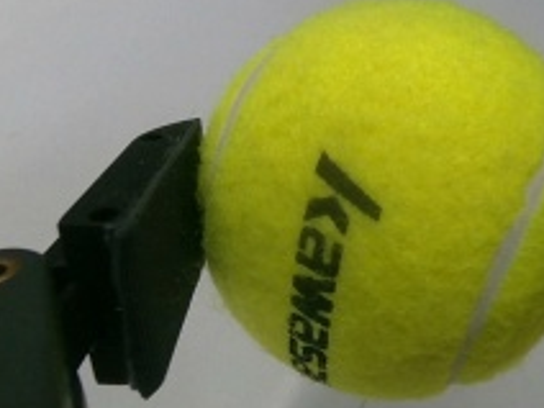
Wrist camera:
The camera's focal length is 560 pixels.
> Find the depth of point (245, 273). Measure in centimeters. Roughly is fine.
About 9 centimeters.
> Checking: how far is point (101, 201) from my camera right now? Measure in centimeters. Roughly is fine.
About 8 centimeters.
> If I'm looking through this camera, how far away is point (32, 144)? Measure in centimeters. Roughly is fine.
About 24 centimeters.
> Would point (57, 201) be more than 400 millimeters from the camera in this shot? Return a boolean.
False
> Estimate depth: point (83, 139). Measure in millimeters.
About 247 millimeters.
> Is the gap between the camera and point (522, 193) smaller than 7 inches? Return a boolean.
True
